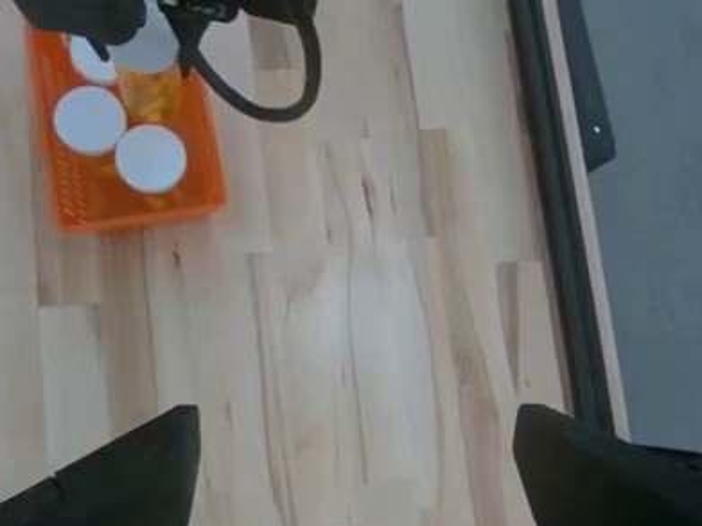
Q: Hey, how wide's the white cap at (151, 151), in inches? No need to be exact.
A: 2 inches
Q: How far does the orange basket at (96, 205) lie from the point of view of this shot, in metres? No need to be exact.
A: 0.43 metres
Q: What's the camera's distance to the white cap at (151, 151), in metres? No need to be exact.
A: 0.38 metres
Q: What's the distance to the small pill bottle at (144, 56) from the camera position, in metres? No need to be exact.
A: 0.32 metres
